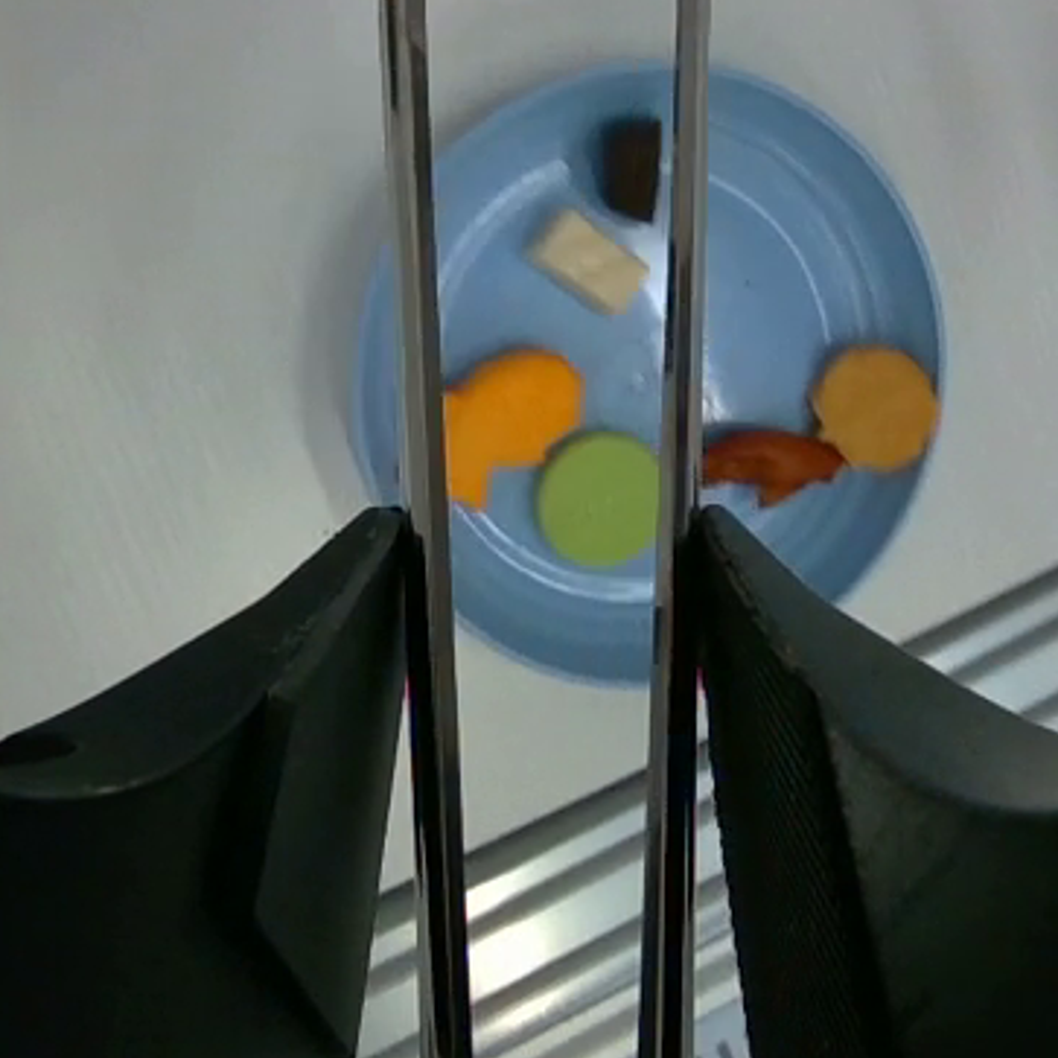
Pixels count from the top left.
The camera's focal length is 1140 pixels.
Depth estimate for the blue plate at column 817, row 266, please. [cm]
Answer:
Somewhere near 39.1 cm.
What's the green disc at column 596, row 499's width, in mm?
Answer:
Around 41 mm across.
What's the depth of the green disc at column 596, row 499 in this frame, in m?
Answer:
Close to 0.373 m.
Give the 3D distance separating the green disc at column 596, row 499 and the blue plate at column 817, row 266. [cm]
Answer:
Somewhere around 11.1 cm.
